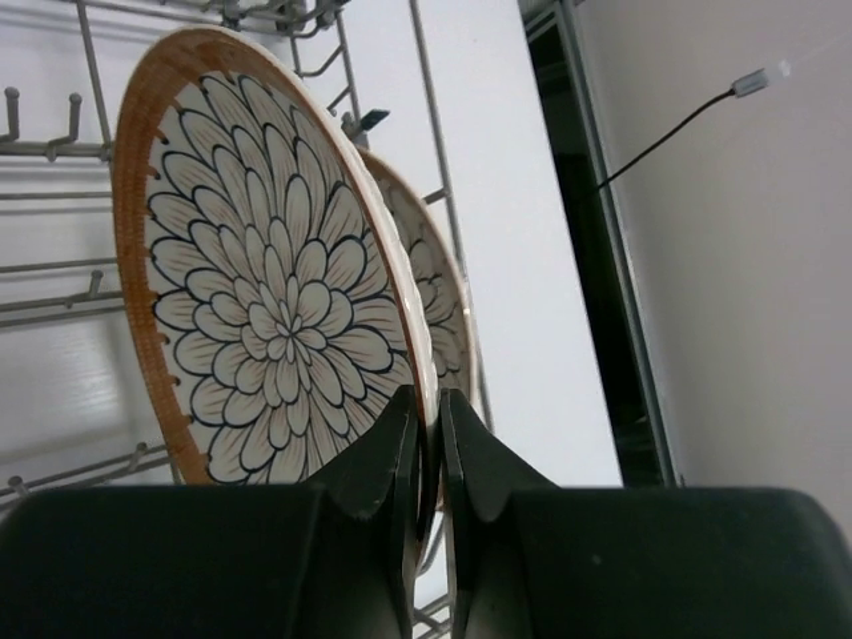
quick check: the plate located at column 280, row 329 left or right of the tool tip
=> left
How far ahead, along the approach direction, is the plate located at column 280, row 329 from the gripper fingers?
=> around 0.059 metres
